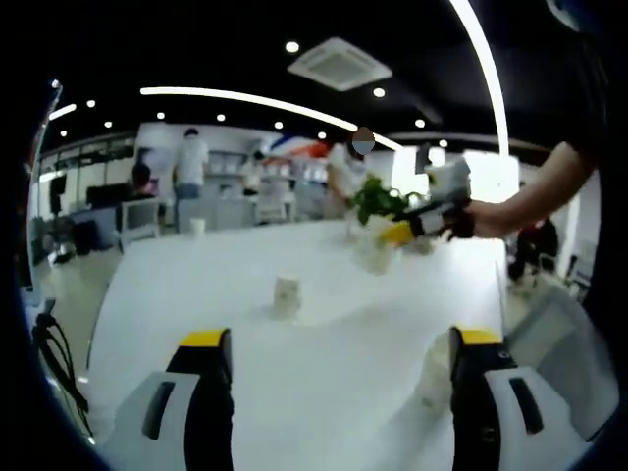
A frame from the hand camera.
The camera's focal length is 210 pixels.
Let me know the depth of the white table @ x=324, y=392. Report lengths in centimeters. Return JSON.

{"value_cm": 22.2}

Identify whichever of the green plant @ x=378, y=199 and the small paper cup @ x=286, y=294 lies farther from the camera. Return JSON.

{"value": "green plant"}

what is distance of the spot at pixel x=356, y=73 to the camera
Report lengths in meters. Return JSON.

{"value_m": 1.930}

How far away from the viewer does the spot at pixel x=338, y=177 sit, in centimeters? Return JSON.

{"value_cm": 174.7}

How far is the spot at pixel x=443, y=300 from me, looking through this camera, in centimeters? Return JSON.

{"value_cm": 48.3}

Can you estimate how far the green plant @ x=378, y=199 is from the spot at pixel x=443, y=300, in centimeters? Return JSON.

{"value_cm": 49.1}

